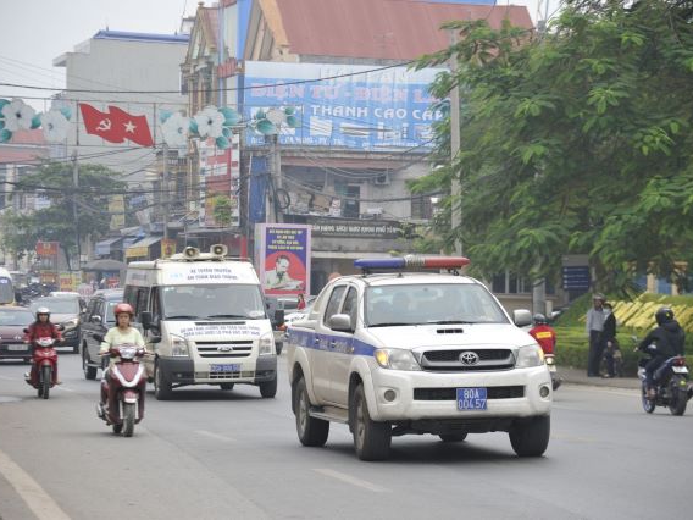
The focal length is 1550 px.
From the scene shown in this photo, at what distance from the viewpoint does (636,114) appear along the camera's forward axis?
109 ft

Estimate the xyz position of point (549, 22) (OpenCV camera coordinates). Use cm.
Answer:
(471, -551, 3604)

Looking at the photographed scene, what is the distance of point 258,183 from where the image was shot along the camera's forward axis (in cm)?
7396

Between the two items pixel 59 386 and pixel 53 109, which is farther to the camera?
pixel 53 109

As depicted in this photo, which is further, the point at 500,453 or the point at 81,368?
the point at 81,368

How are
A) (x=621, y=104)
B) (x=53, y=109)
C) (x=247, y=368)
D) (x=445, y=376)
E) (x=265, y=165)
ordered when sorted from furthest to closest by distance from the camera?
(x=265, y=165)
(x=53, y=109)
(x=621, y=104)
(x=247, y=368)
(x=445, y=376)

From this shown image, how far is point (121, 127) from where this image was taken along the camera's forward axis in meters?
50.7

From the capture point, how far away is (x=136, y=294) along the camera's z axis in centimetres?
2872

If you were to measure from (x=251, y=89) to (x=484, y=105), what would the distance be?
44.3m

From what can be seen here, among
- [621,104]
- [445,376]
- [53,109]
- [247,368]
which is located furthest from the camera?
[53,109]

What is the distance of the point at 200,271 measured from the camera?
27309 millimetres

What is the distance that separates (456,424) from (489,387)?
1.51ft

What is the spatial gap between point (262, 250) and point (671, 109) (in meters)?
28.5

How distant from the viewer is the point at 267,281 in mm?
61390

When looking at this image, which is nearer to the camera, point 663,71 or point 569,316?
point 663,71

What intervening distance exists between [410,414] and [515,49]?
25.5 m

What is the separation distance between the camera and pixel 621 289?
34315 millimetres

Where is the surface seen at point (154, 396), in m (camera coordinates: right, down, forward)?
(-3.46, 2.45, 27.99)

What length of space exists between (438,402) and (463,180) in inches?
1002

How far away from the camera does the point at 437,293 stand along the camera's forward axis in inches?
620

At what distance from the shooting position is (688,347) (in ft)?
119

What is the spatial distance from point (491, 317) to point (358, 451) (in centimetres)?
189

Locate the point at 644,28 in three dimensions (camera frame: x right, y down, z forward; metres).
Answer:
(6.59, -5.10, 34.28)
